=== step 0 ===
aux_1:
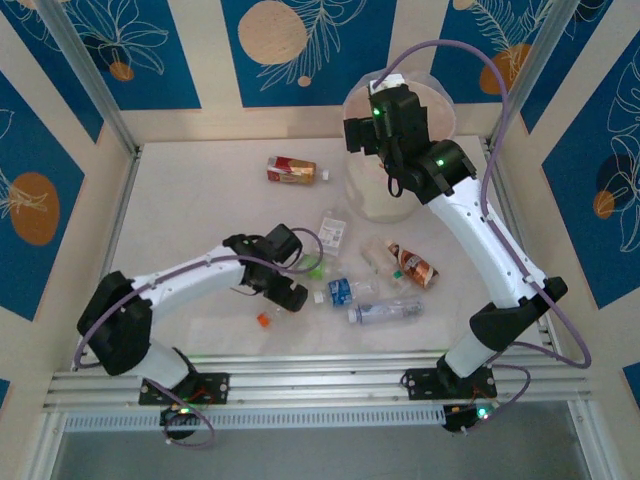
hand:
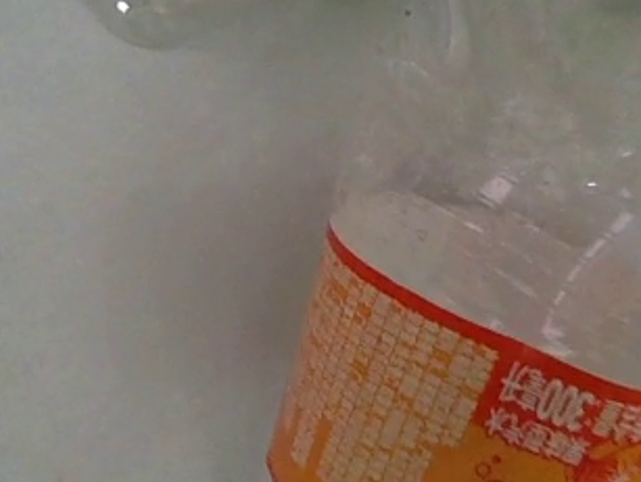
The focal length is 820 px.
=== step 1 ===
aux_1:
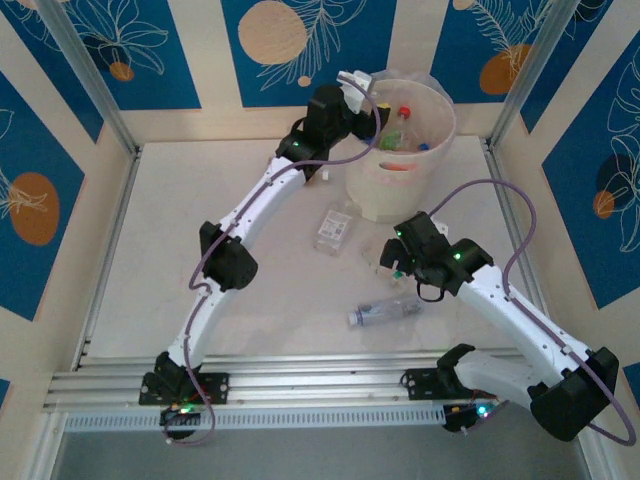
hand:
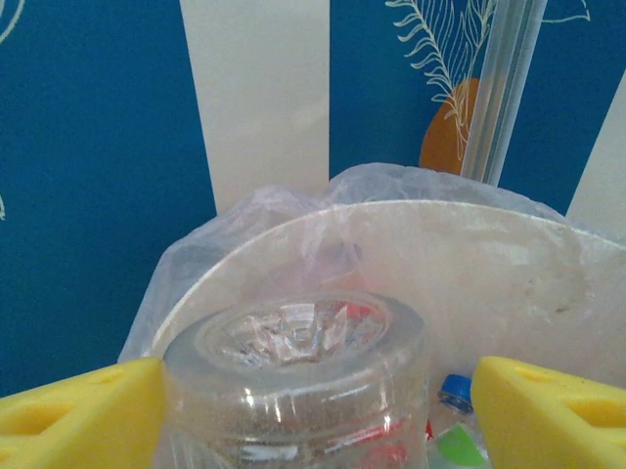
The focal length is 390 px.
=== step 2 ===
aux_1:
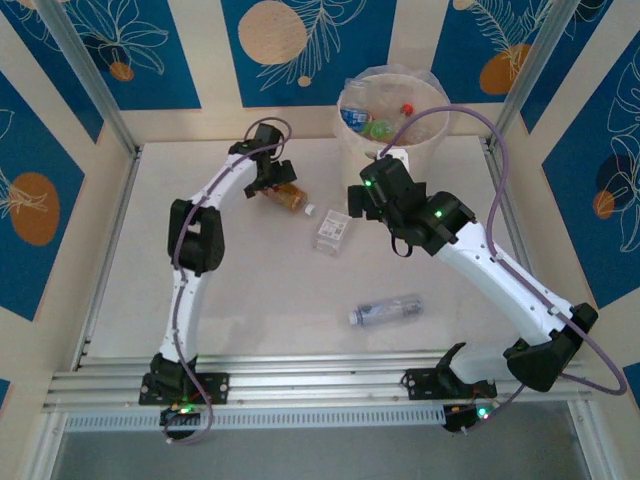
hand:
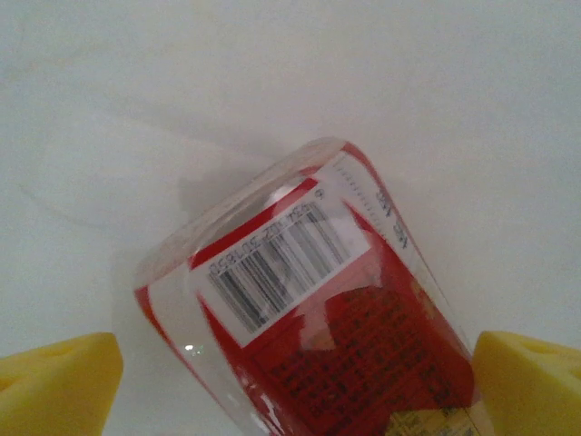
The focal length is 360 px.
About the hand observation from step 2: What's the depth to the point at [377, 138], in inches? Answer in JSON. {"answer_in": 5.7}
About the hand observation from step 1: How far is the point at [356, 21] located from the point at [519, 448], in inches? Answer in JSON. {"answer_in": 13.4}
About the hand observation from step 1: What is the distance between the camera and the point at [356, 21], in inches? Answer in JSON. {"answer_in": 13.0}
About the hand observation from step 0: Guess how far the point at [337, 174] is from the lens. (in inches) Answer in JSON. {"answer_in": 5.6}
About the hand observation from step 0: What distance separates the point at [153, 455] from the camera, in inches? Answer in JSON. {"answer_in": 6.1}
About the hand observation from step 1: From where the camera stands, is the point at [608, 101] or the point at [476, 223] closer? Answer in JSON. {"answer": "point at [476, 223]"}
